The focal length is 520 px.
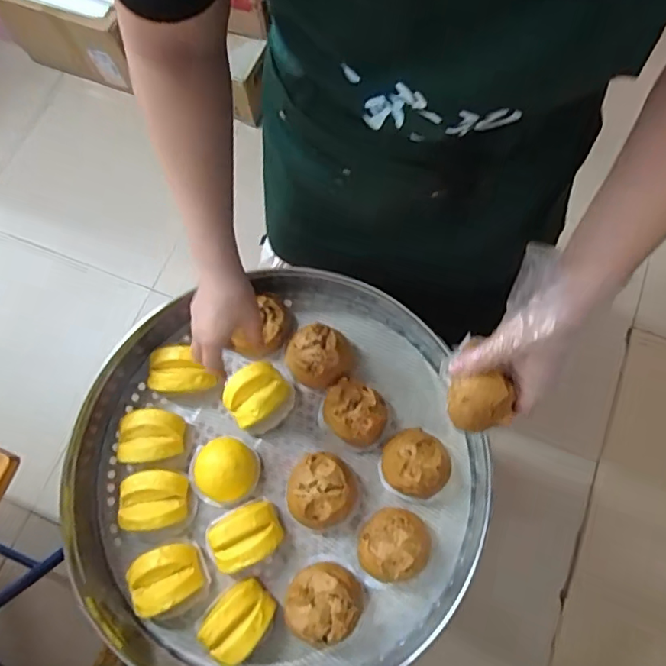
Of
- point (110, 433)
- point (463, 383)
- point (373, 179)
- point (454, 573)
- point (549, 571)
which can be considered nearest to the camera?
point (463, 383)

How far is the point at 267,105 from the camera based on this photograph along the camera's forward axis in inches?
23.03

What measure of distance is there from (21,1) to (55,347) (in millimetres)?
1073

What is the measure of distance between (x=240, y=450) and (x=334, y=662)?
27.8cm

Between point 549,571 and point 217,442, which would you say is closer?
point 217,442

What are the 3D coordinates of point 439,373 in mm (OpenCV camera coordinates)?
(150, 56, 735)

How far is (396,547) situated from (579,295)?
1.229 ft

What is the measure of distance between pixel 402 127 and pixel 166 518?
54.3cm

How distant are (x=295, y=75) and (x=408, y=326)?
0.386 m

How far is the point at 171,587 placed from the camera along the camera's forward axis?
2.086 feet

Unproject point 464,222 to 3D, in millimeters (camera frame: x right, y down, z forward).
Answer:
(153, -128, 600)

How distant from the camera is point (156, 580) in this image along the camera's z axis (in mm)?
640

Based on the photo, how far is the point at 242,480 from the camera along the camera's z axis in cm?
68.4

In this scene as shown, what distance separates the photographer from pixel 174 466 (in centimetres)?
70.5

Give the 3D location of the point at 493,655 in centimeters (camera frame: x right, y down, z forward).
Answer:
(36.2, 73.0, 119.0)

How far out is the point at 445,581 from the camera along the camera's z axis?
664mm

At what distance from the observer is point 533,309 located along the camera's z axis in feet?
1.415

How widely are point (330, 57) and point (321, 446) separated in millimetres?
492

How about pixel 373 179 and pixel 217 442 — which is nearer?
pixel 373 179

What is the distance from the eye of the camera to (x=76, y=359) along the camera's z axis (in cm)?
196.5

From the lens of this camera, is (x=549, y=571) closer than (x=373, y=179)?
No

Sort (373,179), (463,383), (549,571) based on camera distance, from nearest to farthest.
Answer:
(463,383) → (373,179) → (549,571)

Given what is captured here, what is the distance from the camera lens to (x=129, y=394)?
74.7cm
